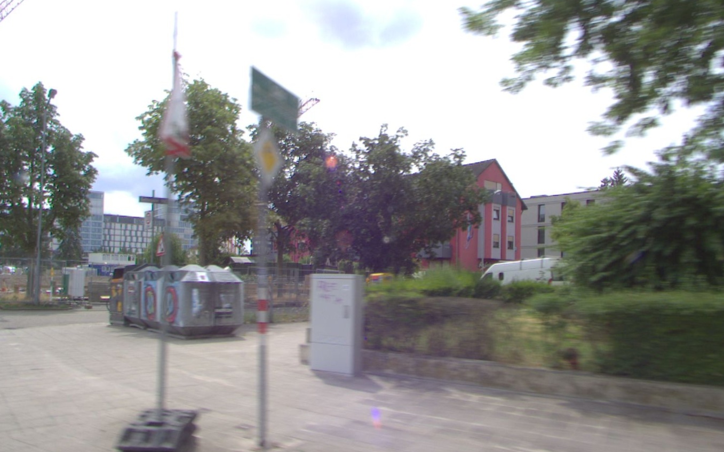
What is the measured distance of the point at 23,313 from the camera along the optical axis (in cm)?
1835

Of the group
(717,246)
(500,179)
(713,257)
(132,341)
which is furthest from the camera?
(500,179)

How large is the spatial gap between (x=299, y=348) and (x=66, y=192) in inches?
744

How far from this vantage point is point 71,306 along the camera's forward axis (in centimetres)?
2226

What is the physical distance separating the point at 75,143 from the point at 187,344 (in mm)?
16491

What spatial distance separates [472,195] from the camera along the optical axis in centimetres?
2137

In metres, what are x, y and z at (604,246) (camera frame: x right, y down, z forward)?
(4.67, 0.39, 10.26)

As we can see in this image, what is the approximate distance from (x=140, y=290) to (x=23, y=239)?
13009 millimetres

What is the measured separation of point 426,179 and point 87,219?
51.4ft

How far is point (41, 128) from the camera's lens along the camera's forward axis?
75.8ft

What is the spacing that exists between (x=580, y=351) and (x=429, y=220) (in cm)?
1422

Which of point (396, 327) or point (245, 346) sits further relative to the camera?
point (245, 346)

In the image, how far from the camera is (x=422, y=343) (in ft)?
27.5

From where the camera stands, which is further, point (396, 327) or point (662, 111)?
point (396, 327)

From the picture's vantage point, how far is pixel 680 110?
681cm

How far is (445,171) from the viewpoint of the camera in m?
19.8

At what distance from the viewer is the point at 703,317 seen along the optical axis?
606 centimetres

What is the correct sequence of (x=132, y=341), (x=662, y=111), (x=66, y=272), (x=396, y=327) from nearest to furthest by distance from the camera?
(x=662, y=111), (x=396, y=327), (x=132, y=341), (x=66, y=272)

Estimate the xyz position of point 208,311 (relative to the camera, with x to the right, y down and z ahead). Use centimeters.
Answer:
(-344, 185, 1157)

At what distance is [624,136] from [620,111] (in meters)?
0.29

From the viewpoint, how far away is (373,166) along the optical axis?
2103 cm

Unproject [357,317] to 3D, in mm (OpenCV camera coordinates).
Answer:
(-74, 1312, 7739)

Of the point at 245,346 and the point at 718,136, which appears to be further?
the point at 245,346
